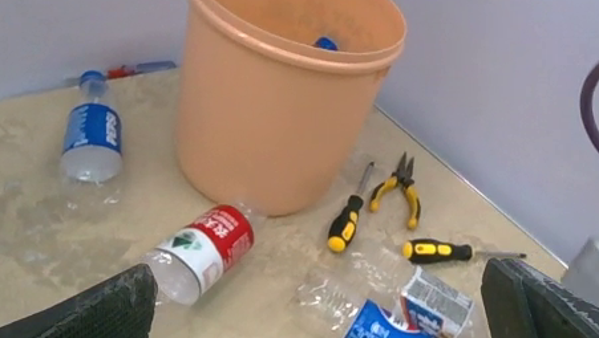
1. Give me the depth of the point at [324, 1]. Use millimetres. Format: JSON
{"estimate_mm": 729}
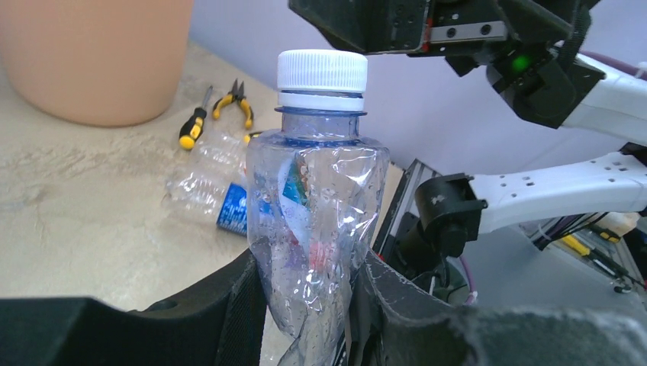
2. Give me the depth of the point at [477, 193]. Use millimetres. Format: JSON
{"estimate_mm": 395}
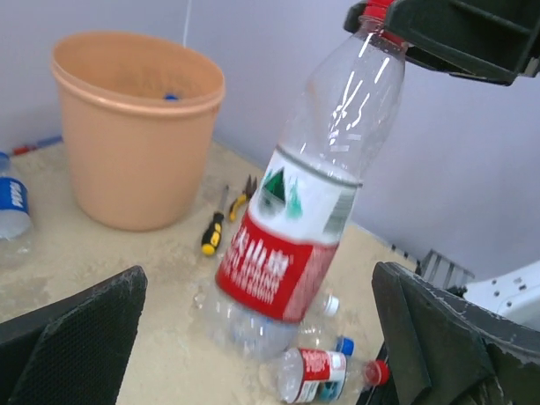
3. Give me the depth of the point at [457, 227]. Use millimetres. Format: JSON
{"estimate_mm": 741}
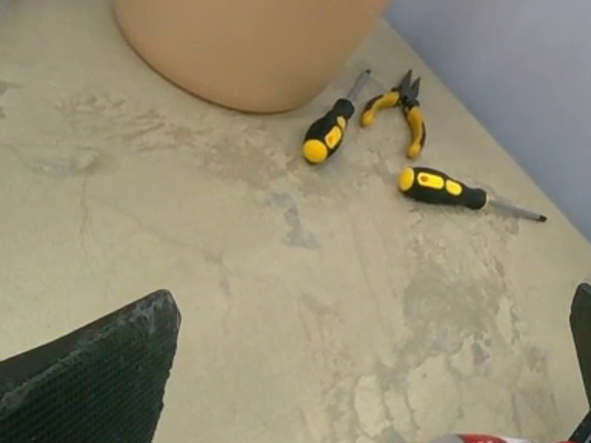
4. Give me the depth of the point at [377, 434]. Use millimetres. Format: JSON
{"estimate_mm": 436}
